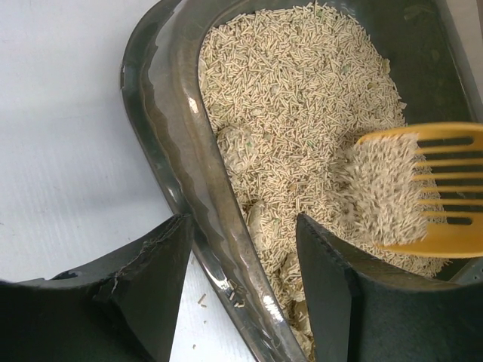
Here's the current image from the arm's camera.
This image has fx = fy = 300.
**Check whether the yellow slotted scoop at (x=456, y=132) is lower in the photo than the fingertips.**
No.

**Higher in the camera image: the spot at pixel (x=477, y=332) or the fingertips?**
In the camera image, the fingertips appear higher than the spot at pixel (x=477, y=332).

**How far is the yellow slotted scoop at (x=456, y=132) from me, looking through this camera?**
Close to 23.4 cm.

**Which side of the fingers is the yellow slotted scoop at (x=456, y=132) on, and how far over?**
Approximately 17.1 cm right.

